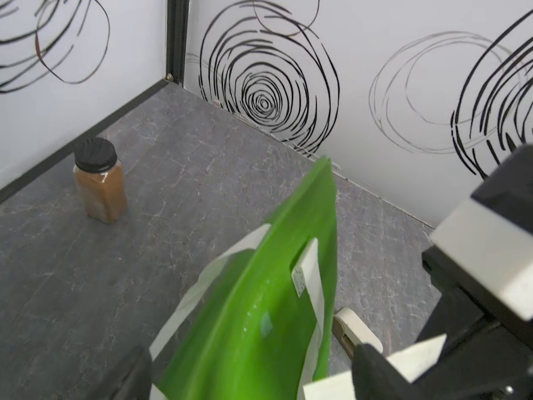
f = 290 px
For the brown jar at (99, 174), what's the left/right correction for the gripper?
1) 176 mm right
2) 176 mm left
2) 176 mm left
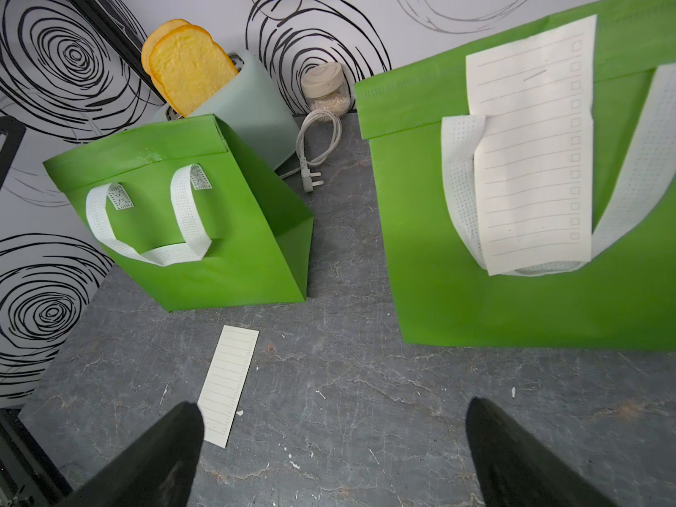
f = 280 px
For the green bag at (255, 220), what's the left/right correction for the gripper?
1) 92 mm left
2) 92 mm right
1) 92 mm left
